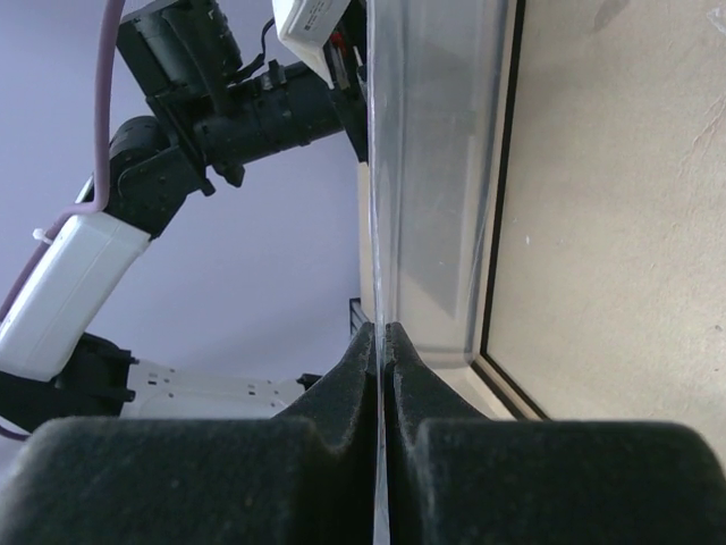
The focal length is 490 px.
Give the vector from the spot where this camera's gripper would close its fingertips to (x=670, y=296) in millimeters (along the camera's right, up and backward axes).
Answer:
(147, 6, -86)

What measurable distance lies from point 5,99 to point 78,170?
0.120m

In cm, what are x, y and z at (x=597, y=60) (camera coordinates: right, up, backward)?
(13.1, 11.8, -26.9)

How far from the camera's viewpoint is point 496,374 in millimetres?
410

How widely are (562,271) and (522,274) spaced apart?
0.048m

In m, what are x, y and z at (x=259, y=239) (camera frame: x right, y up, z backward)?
(-0.170, 0.055, -0.824)

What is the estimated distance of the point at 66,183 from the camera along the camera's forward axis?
0.729 metres

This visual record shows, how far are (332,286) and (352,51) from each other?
0.586 meters

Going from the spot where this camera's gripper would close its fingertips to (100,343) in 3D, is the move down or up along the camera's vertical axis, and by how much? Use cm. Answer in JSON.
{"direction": "down", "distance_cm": 5.2}

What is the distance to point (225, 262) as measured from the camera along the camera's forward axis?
82.2 centimetres

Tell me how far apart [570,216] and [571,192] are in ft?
0.049

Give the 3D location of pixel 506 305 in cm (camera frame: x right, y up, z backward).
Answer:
(11.5, -2.7, -38.9)

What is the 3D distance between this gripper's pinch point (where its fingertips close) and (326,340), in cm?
77.7

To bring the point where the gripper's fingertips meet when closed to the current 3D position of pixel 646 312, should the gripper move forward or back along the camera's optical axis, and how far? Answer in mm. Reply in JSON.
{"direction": "forward", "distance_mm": 102}

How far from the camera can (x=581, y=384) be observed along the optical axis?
12.09 inches

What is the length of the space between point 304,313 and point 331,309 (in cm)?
5.0

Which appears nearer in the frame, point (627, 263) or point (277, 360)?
point (627, 263)

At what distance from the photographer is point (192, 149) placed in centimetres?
35.6

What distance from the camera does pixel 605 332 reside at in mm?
283

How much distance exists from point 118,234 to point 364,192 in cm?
48.0

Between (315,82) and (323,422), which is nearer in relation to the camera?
(323,422)

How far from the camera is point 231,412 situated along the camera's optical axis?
1.730ft

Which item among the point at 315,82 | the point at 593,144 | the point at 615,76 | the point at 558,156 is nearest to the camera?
the point at 615,76

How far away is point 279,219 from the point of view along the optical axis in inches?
32.42

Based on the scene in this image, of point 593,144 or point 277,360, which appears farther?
point 277,360

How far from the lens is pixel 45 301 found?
0.398 meters

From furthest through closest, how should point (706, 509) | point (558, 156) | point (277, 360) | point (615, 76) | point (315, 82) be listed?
point (277, 360), point (315, 82), point (558, 156), point (615, 76), point (706, 509)
